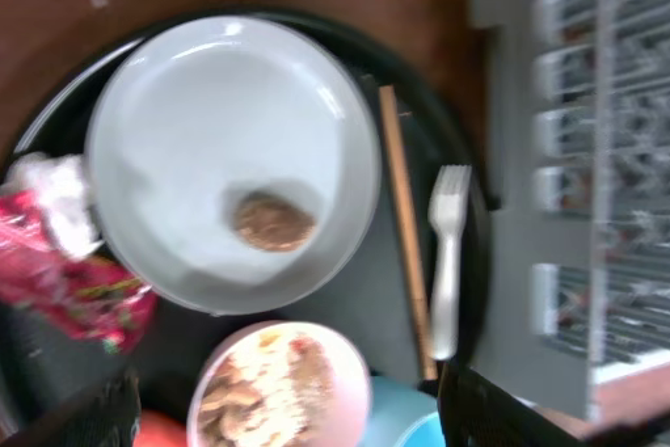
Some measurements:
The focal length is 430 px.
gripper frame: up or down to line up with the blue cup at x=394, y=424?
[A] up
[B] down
[B] down
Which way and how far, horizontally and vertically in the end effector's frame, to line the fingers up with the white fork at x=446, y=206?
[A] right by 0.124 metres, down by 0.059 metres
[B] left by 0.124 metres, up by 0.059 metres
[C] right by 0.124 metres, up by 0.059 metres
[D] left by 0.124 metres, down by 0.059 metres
[A] right by 0.124 metres, down by 0.059 metres
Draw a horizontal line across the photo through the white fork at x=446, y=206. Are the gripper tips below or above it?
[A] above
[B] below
[B] below
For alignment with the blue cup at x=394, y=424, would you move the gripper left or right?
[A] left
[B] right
[B] right
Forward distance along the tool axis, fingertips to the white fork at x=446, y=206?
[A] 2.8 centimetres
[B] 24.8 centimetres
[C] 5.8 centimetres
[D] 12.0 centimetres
[B] 24.8 centimetres
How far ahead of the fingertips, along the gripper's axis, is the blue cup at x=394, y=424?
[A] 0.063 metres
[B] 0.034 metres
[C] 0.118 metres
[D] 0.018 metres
[C] 0.118 metres
